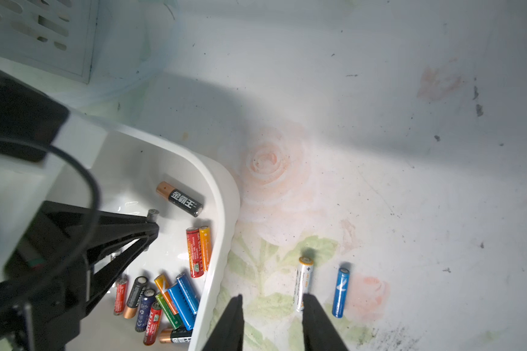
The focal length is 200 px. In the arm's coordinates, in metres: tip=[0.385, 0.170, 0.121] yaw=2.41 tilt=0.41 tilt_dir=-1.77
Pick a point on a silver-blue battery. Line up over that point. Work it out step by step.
Silver-blue battery: pixel (342, 272)
Spot straight below the gripper: (292, 228)
Offset right in the image ≈ 0.048 m
Offset up in the image ≈ -0.034 m
Image right, in the arm's axes = (cos(yaw), sin(yaw)) = (cos(2.41), sin(2.41)) = (-0.744, 0.668)
Image up, in the arm's axes = (-sin(yaw), cos(yaw)) = (-0.668, -0.744)
Move = offset right * image right + offset up * image up = 0.048 * (-0.744, 0.668) + (-0.034) * (-0.668, -0.744) = (-0.013, 0.057) m
Goal = tip + move = (0.385, 0.170) + (-0.013, 0.057) = (0.372, 0.227) m
Length of the move = sqrt((-0.013)^2 + 0.057^2) = 0.058 m
Lined up before the move (within 0.02 m)? 0.058 >= 0.02, so no
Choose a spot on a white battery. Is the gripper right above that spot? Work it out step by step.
White battery: pixel (306, 263)
Spot straight below the gripper: (292, 228)
Offset right in the image ≈ 0.016 m
Offset up in the image ≈ -0.026 m
Image right, in the arm's axes = (cos(yaw), sin(yaw)) = (cos(2.41), sin(2.41)) = (-0.744, 0.668)
Image up, in the arm's axes = (-sin(yaw), cos(yaw)) = (-0.668, -0.744)
Move = offset right * image right + offset up * image up = 0.016 * (-0.744, 0.668) + (-0.026) * (-0.668, -0.744) = (0.005, 0.030) m
Goal = tip + move = (0.385, 0.170) + (0.005, 0.030) = (0.390, 0.200) m
Length of the move = sqrt(0.005^2 + 0.030^2) = 0.030 m
Lined up (within 0.02 m)? 0.030 >= 0.02, so no
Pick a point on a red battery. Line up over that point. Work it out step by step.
Red battery: pixel (193, 237)
Spot straight below the gripper: (292, 228)
Offset right in the image ≈ -0.101 m
Offset up in the image ≈ -0.012 m
Image right, in the arm's axes = (cos(yaw), sin(yaw)) = (cos(2.41), sin(2.41)) = (-0.744, 0.668)
Image up, in the arm's axes = (-sin(yaw), cos(yaw)) = (-0.668, -0.744)
Move = offset right * image right + offset up * image up = -0.101 * (-0.744, 0.668) + (-0.012) * (-0.668, -0.744) = (0.083, -0.059) m
Goal = tip + move = (0.385, 0.170) + (0.083, -0.059) = (0.468, 0.111) m
Length of the move = sqrt(0.083^2 + (-0.059)^2) = 0.102 m
Lined up before the move (within 0.02 m)? 0.102 >= 0.02, so no
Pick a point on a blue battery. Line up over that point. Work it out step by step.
Blue battery: pixel (175, 292)
Spot straight below the gripper: (292, 228)
Offset right in the image ≈ -0.126 m
Offset up in the image ≈ -0.073 m
Image right, in the arm's axes = (cos(yaw), sin(yaw)) = (cos(2.41), sin(2.41)) = (-0.744, 0.668)
Image up, in the arm's axes = (-sin(yaw), cos(yaw)) = (-0.668, -0.744)
Move = offset right * image right + offset up * image up = -0.126 * (-0.744, 0.668) + (-0.073) * (-0.668, -0.744) = (0.143, -0.030) m
Goal = tip + move = (0.385, 0.170) + (0.143, -0.030) = (0.528, 0.140) m
Length of the move = sqrt(0.143^2 + (-0.030)^2) = 0.146 m
Lined up before the move (within 0.02 m)? 0.146 >= 0.02, so no
